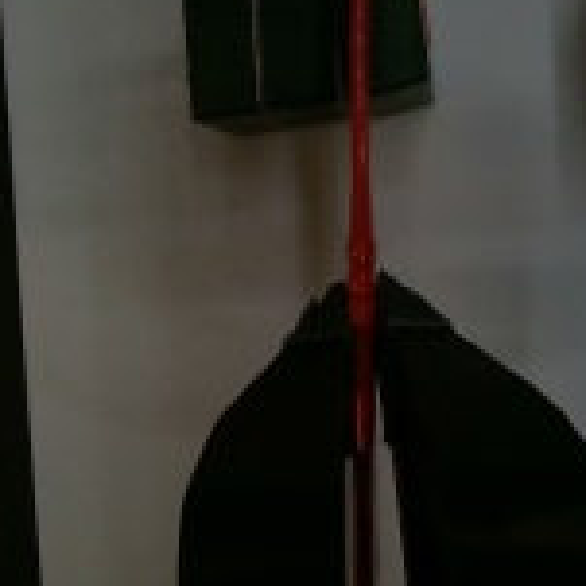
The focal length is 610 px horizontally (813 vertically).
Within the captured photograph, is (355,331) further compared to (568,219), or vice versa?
(568,219)

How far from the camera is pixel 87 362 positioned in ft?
0.739

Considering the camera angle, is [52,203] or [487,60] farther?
[52,203]

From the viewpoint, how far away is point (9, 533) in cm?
24.0

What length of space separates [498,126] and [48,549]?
7.78 inches

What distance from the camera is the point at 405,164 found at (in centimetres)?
18.9

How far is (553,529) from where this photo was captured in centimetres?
7.0

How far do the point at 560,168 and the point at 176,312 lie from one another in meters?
0.132

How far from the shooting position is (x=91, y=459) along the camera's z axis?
22.8cm

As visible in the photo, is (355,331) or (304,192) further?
(304,192)

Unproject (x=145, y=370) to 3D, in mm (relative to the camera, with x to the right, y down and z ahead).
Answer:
(-52, 20, 220)

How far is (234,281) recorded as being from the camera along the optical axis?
209 mm

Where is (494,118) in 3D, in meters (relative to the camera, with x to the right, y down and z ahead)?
(0.062, -0.040, 0.181)

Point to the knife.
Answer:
(362, 71)

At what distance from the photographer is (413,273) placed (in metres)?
0.192

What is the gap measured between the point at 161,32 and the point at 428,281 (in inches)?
4.37

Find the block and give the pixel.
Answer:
(304, 25)

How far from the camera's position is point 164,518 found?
0.733 ft

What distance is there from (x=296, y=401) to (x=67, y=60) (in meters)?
0.165
